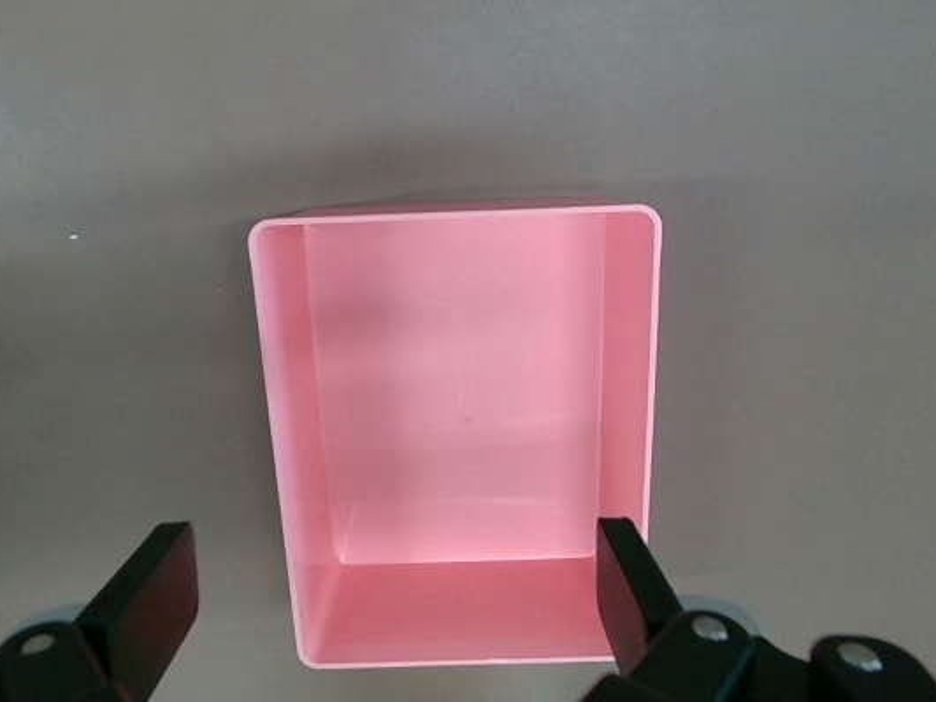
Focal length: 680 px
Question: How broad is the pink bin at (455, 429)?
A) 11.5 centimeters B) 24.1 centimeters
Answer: B

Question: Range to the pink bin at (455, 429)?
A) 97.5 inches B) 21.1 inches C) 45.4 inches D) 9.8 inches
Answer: B

